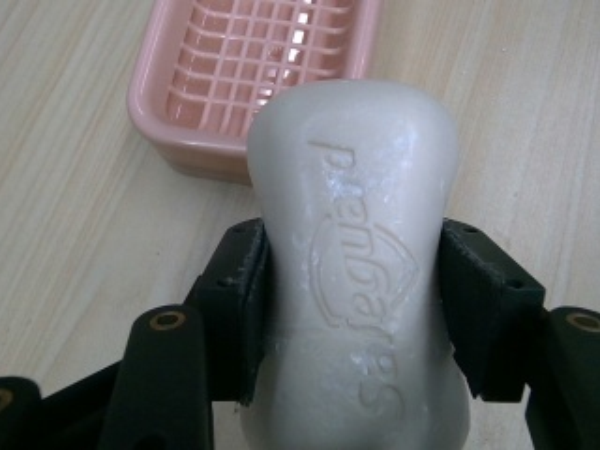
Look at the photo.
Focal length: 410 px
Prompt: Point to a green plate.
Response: I can't spot any green plate.

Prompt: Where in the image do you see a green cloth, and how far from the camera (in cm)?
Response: I can't spot any green cloth.

